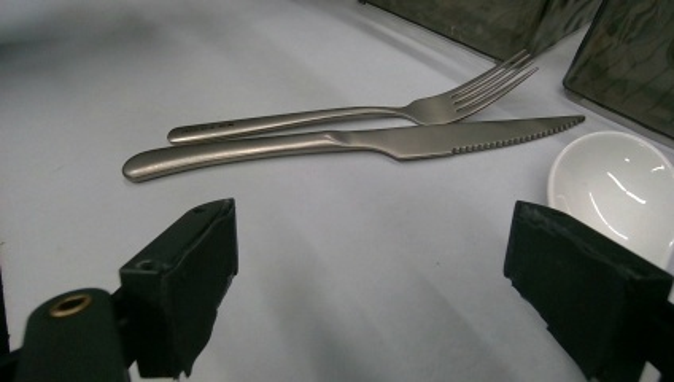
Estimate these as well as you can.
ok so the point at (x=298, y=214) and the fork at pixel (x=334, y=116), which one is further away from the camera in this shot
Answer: the fork at pixel (x=334, y=116)
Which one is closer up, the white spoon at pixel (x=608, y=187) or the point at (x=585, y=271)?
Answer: the point at (x=585, y=271)
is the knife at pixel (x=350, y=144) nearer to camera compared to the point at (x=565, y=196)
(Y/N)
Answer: N
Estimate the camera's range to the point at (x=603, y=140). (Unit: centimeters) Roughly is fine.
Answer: ~13 cm
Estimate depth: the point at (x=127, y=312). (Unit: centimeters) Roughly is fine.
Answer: ~6 cm
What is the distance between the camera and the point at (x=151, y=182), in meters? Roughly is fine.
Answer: ~0.17 m
